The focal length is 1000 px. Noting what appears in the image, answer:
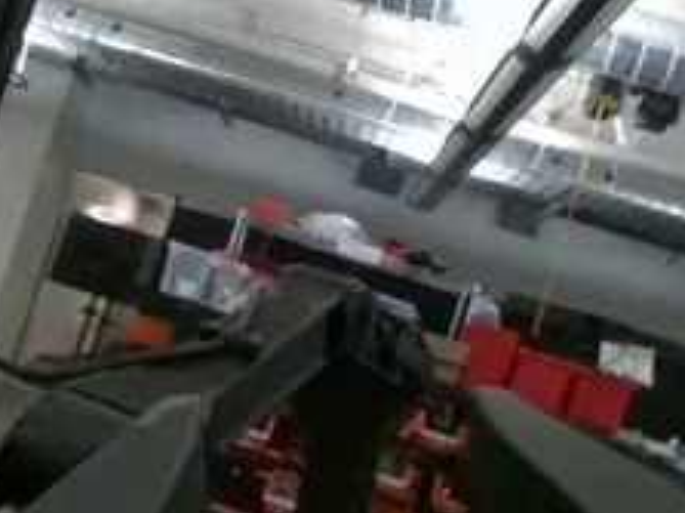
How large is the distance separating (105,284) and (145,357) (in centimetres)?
480.7

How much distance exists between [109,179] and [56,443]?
5039 mm

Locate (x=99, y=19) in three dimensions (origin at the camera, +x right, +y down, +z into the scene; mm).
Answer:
(-1232, -1190, 4914)

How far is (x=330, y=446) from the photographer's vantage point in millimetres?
614

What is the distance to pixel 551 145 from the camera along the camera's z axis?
4859mm

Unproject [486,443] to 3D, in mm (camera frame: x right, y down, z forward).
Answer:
(13, 18, 96)

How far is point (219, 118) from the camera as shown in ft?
17.53

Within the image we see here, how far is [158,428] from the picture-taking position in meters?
0.09

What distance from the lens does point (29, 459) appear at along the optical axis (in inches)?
15.20

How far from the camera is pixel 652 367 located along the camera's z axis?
5.03 meters

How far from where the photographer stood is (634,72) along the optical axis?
4.20 meters

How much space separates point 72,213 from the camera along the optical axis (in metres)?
5.20

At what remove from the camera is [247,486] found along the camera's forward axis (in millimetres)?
2444

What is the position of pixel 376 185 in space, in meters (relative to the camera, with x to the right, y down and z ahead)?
(0.157, -0.370, 5.303)
